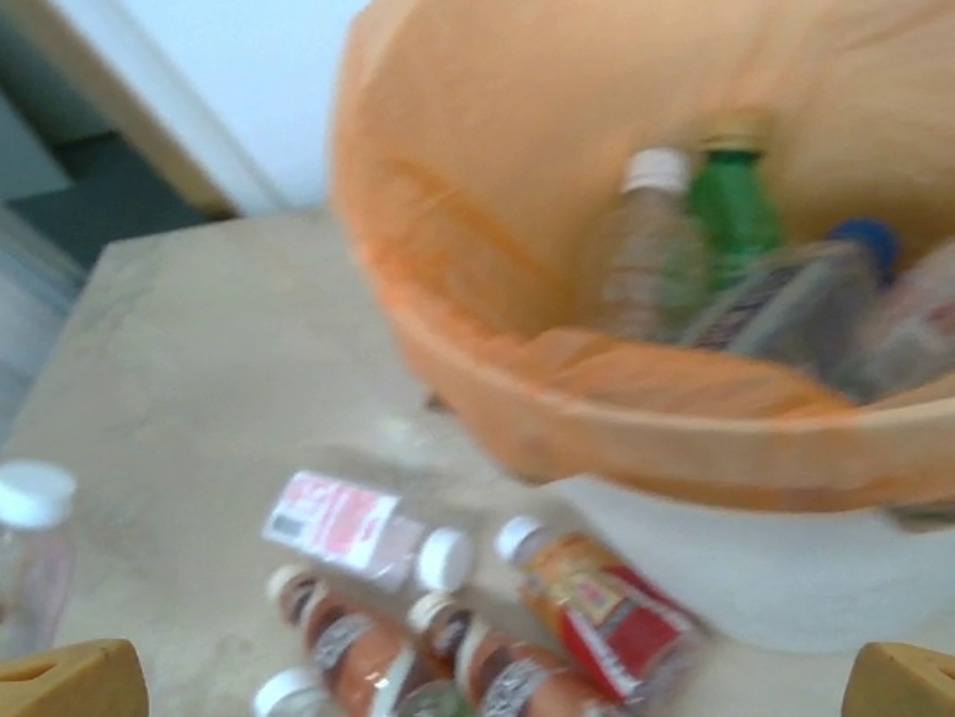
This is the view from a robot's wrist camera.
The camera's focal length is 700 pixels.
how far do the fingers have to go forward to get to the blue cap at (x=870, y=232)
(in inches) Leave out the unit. 10.0
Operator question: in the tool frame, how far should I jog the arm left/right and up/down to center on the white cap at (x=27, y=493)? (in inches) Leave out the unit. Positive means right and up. -9.3, -4.6
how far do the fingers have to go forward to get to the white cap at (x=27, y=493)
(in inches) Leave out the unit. 8.9
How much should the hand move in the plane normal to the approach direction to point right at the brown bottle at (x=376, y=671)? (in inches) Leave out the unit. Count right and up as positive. -2.6, -9.0
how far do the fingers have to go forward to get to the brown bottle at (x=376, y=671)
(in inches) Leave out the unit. 8.6
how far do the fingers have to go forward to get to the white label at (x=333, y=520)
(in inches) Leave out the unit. 12.8
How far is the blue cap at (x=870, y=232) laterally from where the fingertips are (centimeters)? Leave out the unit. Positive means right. 17.0
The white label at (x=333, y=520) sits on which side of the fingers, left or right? left
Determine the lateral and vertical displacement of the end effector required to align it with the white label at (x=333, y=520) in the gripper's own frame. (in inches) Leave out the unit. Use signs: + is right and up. -4.3, -7.9
